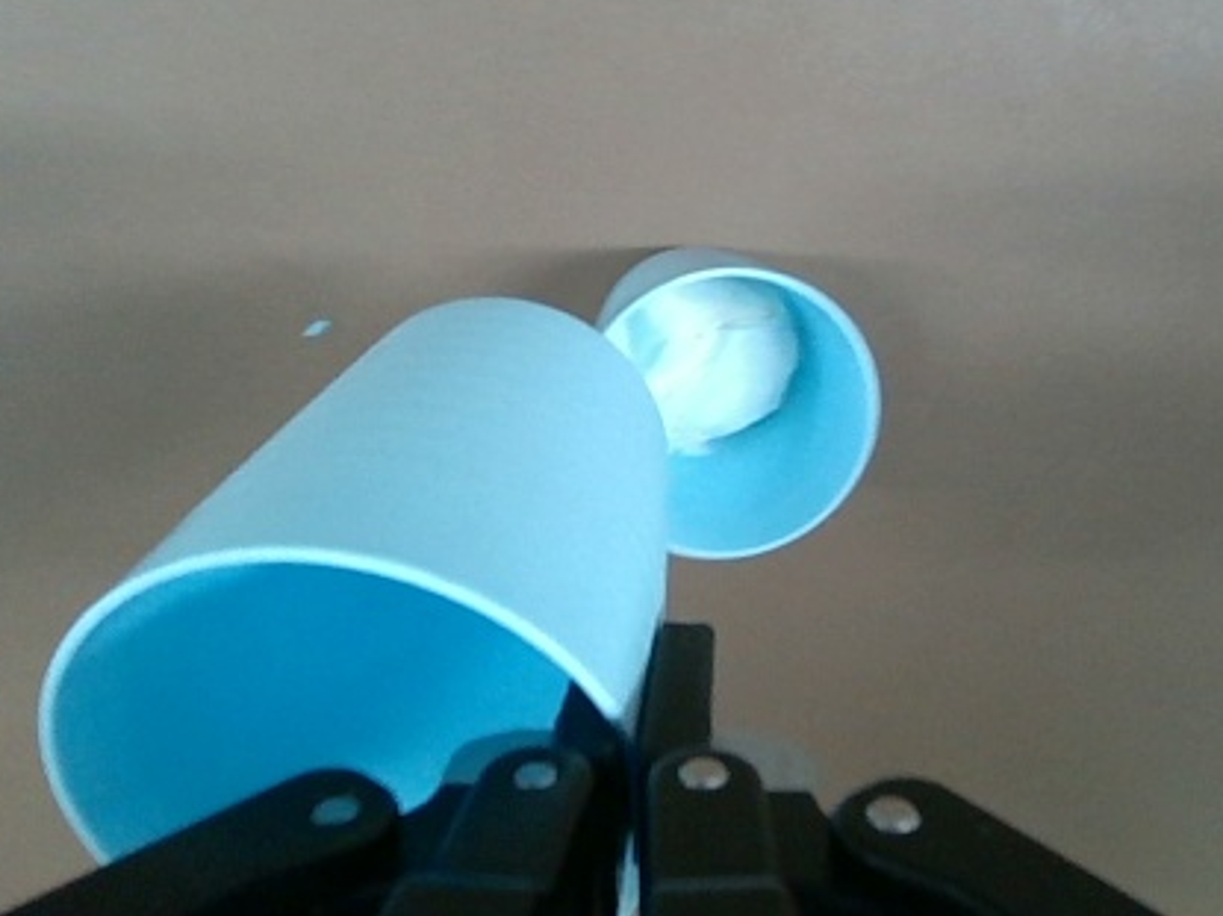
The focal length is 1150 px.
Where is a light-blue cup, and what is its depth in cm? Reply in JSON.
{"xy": [478, 558], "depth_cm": 12.3}
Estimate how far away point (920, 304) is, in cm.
37.0
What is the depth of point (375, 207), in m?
0.340
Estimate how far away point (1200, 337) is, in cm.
38.6
